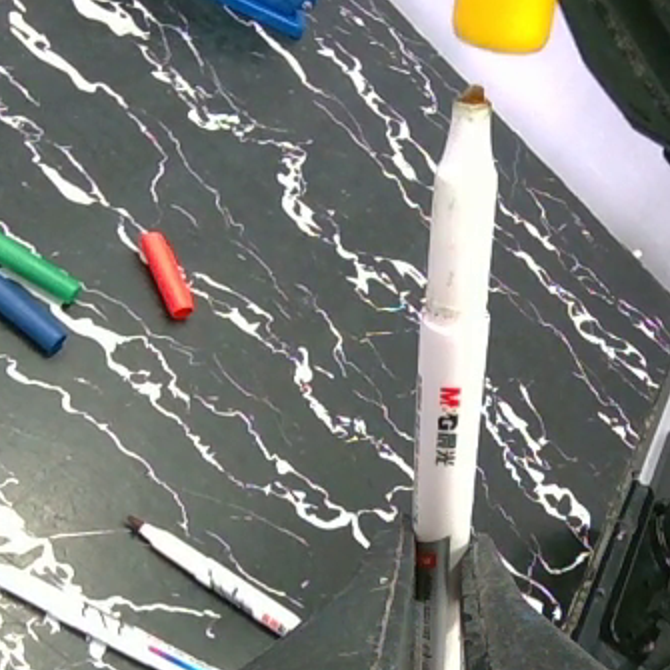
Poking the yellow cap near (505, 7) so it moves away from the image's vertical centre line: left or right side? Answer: Left
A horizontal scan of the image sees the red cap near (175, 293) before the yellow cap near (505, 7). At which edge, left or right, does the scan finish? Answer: Right
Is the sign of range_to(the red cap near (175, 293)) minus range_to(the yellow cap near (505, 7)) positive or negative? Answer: Positive
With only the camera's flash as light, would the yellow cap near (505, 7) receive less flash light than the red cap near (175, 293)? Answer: No
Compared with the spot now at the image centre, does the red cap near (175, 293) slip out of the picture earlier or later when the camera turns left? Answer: Later
